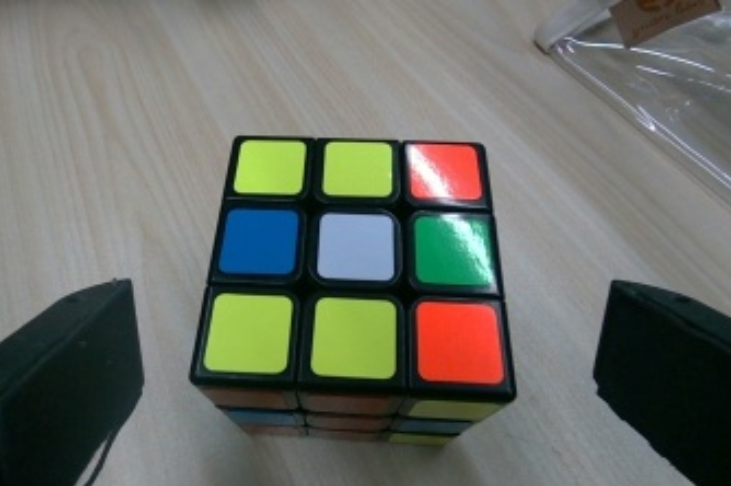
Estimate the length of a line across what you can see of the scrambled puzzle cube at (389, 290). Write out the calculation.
True size ~ 5.7 cm
Edges: (209, 286), (502, 294)
Apparent size = sqrt((502 - 209)**2 + (294 - 286)**2) = 293 px
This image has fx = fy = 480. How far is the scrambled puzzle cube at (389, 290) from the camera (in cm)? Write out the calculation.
Distance = focal length * true size / apparent size = 480 * 5.7 / 293 = 9.3 cm
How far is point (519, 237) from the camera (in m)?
0.16
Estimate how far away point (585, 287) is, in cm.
15.0
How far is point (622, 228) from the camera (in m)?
0.16
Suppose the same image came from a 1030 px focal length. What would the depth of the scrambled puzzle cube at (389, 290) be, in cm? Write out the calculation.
Distance = focal length * true size / apparent size = 1030 * 5.7 / 293 = 20.0 cm
